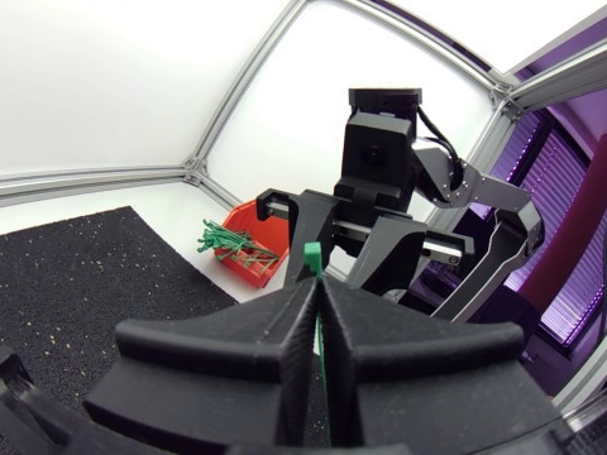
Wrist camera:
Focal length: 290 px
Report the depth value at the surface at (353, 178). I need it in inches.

Approximately 7.9 inches.

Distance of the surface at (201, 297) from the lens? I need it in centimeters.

Approximately 45.9 centimeters.

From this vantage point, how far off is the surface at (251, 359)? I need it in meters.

Approximately 0.038 meters.

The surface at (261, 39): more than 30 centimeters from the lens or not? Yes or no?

Yes.

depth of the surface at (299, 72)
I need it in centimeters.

Approximately 76.9 centimeters.

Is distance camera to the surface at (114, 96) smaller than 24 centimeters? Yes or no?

No.

